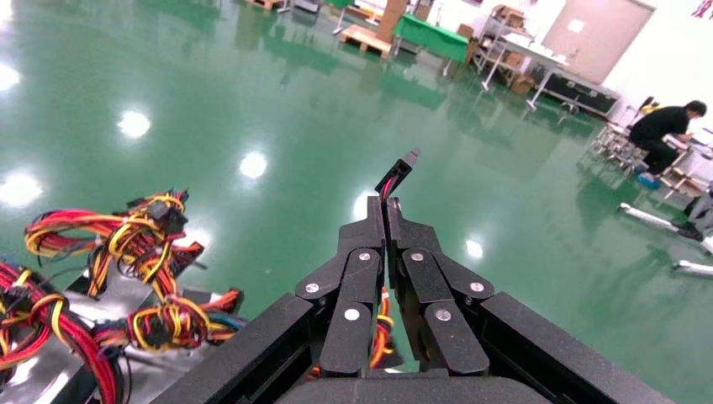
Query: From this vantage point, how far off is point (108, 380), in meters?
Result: 0.26 meters
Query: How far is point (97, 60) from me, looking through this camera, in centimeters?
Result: 227 centimeters
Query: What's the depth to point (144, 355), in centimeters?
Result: 30 centimeters
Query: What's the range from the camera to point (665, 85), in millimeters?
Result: 4876 millimeters
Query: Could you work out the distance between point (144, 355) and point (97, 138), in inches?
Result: 72 inches
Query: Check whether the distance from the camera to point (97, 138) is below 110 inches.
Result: Yes
